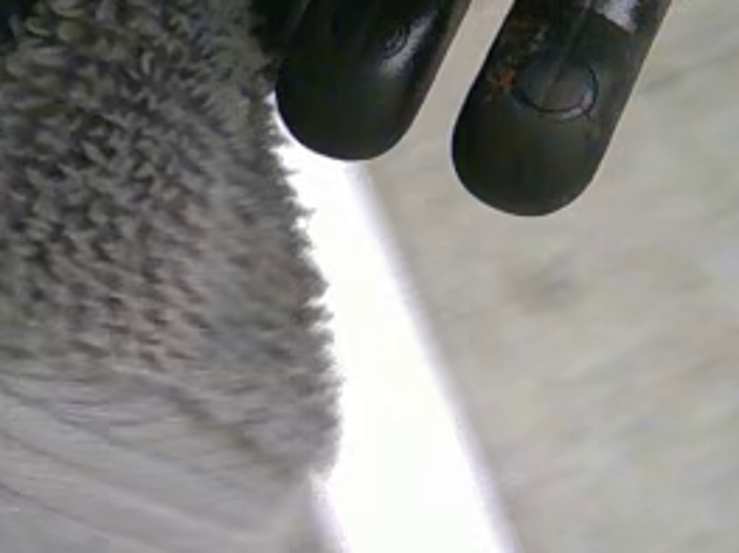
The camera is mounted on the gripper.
The surface at (495, 332) appears at a camera distance of 62 cm.
The range from the camera to the surface at (695, 360) is 59 cm.
In this image, the depth of the surface at (698, 1) is roughly 59 cm.
